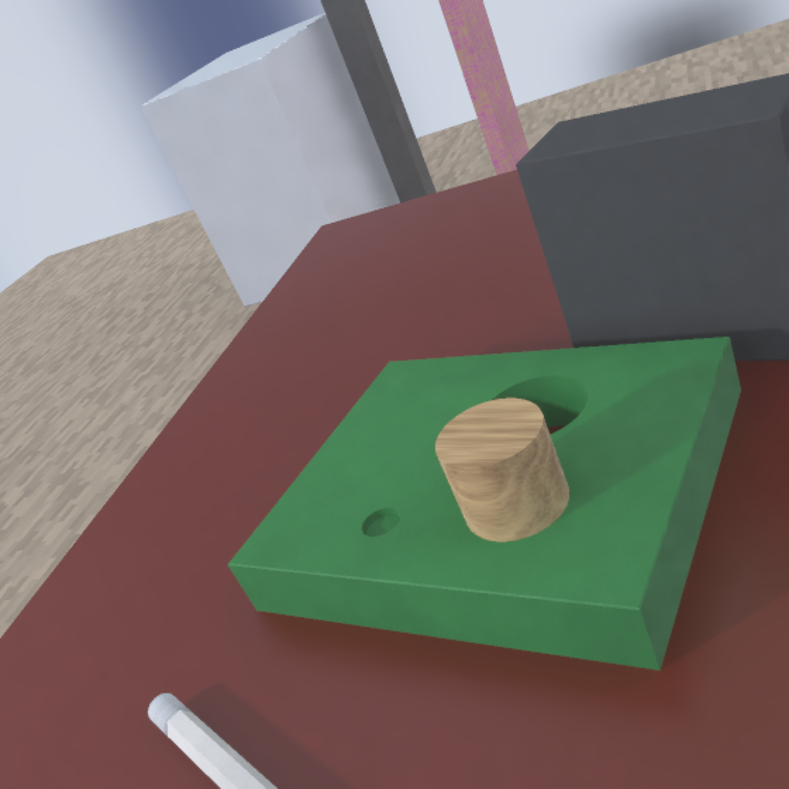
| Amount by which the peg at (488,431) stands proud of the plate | 3.0 centimetres |
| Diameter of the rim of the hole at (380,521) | 1.5 centimetres |
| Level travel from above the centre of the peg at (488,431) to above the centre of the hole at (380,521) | 5.0 centimetres |
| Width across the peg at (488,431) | 3.6 centimetres |
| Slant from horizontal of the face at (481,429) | 0° |
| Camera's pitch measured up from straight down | 62° |
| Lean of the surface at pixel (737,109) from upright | 90° |
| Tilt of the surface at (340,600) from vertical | 0° |
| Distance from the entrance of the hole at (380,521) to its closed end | 0.3 centimetres |
